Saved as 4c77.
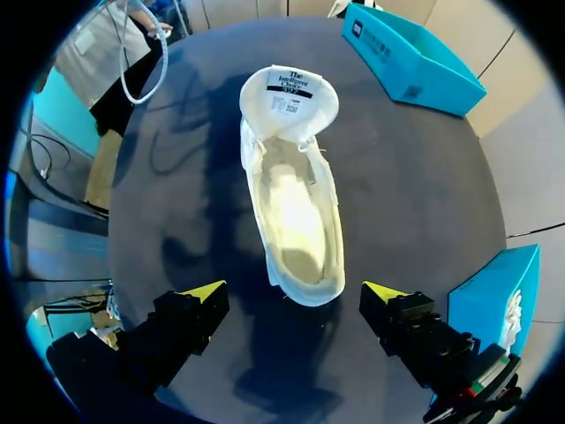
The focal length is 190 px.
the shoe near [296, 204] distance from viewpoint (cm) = 24
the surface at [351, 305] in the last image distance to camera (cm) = 23
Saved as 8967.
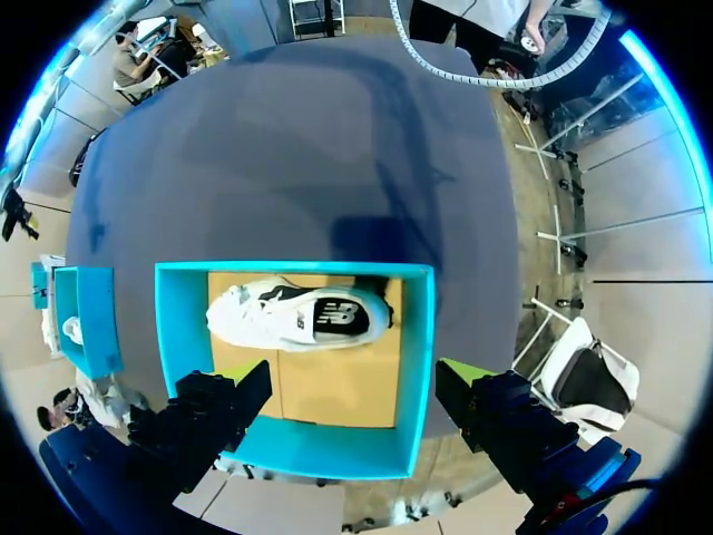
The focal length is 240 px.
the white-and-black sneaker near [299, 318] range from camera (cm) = 28
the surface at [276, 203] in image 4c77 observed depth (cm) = 23
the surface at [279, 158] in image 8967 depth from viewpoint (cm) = 39
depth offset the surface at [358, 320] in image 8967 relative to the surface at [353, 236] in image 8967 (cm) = -6
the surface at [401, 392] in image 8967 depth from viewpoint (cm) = 35
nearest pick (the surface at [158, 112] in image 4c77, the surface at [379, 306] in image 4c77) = surface at [379, 306] in image 4c77
